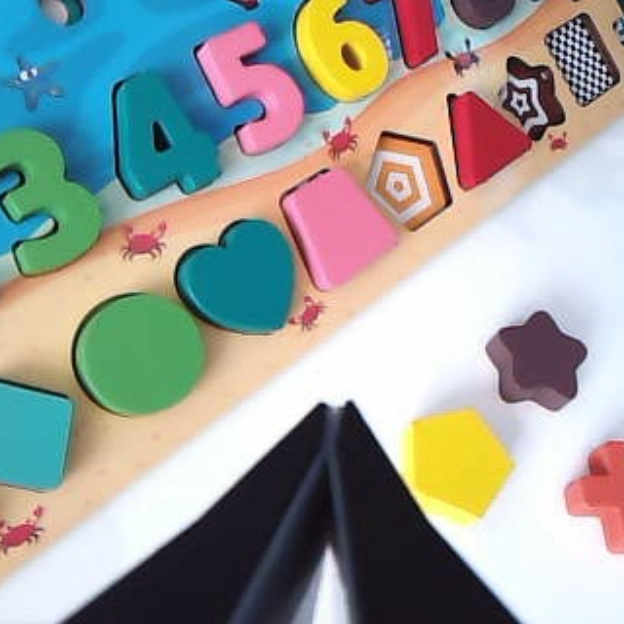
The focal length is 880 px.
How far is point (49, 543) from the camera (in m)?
0.23
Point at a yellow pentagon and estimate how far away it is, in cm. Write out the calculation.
Position in the image: (455, 461)
Edge pixels: (422, 417), (487, 510)
Apparent size = sqrt((487 - 422)^2 + (510 - 417)^2) = 113 px
True size: about 3.5 cm
Distance = focal length * true size / apparent size = 880 * 3.5 / 113 = 27.3 cm
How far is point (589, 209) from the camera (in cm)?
37.0
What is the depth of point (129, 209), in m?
0.25
